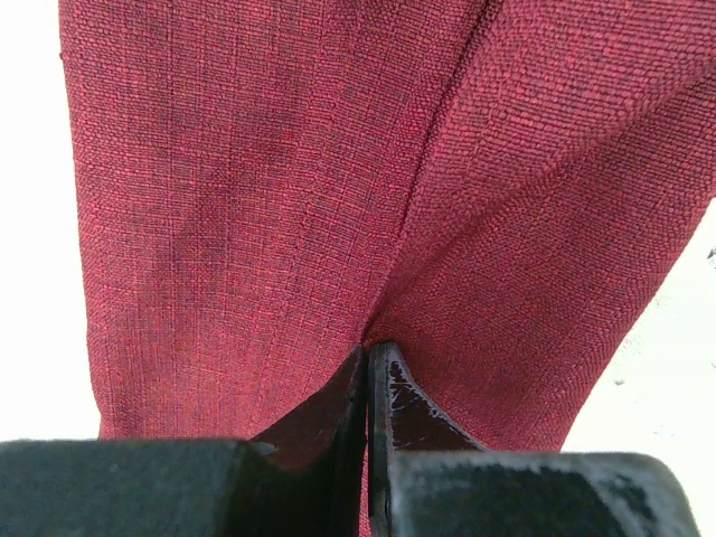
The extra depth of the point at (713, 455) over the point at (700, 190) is 1.5 inches.
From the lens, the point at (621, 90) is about 3.2 inches away.
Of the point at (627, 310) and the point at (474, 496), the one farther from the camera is the point at (627, 310).
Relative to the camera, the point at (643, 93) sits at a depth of 3.2 inches.
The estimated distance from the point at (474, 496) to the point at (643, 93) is 3.2 inches.
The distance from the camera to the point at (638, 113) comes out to 3.3 inches.
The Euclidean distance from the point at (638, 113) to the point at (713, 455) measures 4.3 inches.
